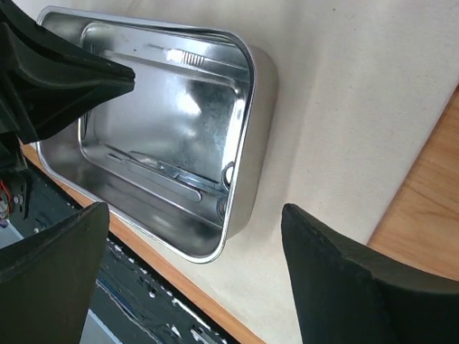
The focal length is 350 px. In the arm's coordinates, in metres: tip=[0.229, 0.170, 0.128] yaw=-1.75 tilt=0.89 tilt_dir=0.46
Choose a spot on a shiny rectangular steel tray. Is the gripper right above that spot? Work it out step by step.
Shiny rectangular steel tray: at (170, 153)
Spot straight below the gripper: (298, 169)
Gap right in the image ≈ -0.119 m
Gap up in the image ≈ 0.000 m
Image right, in the arm's axes = (cos(yaw), sin(yaw)) = (cos(-1.75), sin(-1.75)) = (-0.178, -0.984)
Image up, in the arm's axes = (-sin(yaw), cos(yaw)) = (0.984, -0.178)
Move = gap right · image right + gap up · image up = -0.119 · (-0.178, -0.984) + 0.000 · (0.984, -0.178) = (0.021, 0.117) m
New position = tip + move = (0.229, 0.170) + (0.021, 0.117) = (0.250, 0.287) m
Length of the move = √(0.021² + 0.117²) = 0.119 m
Lined up (within 0.02 m)? 0.119 ≥ 0.02, so no
